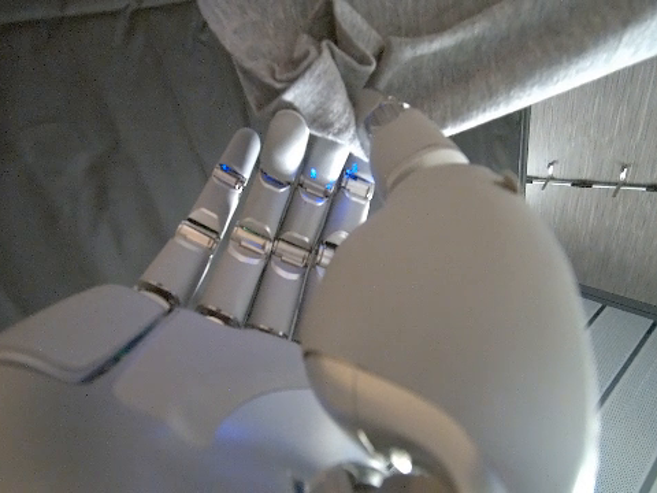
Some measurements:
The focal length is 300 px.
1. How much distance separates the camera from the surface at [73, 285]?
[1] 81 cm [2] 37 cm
[2] 37 cm
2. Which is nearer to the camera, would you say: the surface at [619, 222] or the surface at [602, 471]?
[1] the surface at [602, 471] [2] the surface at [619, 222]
[1] the surface at [602, 471]
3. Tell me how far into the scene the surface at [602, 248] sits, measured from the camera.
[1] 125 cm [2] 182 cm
[2] 182 cm
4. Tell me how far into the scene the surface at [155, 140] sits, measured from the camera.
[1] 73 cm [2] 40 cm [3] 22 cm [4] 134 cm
[2] 40 cm
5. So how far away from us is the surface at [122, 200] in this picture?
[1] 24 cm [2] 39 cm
[2] 39 cm
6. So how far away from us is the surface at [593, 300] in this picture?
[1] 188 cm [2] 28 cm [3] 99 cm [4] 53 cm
[1] 188 cm
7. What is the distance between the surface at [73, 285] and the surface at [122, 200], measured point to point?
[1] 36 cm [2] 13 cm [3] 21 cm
[2] 13 cm
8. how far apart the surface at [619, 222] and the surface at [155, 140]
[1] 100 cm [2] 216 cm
[2] 216 cm
